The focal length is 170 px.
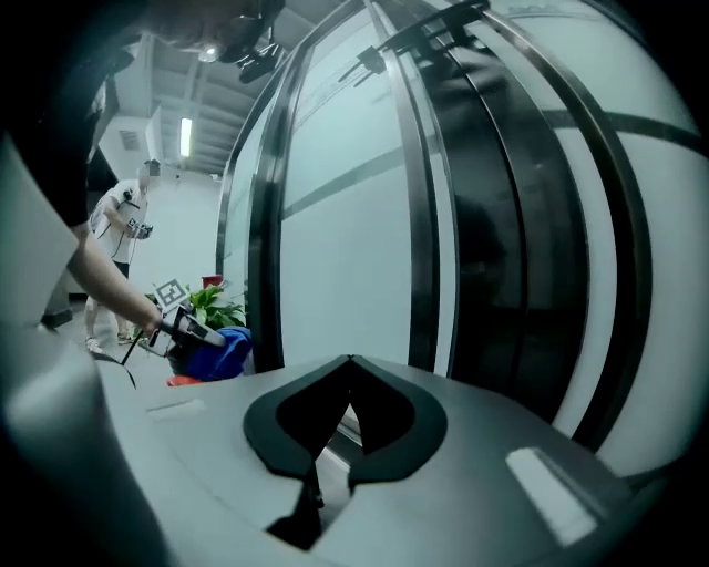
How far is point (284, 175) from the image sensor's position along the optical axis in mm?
582

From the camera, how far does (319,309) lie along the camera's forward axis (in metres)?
0.445

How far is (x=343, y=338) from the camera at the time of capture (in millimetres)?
387

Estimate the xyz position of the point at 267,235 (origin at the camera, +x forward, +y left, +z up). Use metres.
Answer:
(0.636, 0.369, 0.186)

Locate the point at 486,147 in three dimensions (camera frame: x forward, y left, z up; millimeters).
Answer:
(165, -186, 189)

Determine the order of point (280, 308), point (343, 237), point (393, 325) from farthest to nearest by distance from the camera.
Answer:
1. point (280, 308)
2. point (343, 237)
3. point (393, 325)

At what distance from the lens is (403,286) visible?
28.3 cm

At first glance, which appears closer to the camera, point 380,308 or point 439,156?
point 439,156

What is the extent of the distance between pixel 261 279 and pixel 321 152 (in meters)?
0.513

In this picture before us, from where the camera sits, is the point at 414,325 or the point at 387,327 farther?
the point at 387,327

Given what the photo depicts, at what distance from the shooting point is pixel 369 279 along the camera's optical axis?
13.06 inches

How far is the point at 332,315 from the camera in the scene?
40.8cm

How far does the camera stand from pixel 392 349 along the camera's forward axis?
0.300 metres

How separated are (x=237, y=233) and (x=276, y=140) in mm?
890

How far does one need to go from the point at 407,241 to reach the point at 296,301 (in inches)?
15.67

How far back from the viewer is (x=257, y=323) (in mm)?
609

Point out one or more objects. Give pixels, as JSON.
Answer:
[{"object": "cloth", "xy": [216, 356]}]

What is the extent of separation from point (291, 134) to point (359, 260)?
2.274 feet
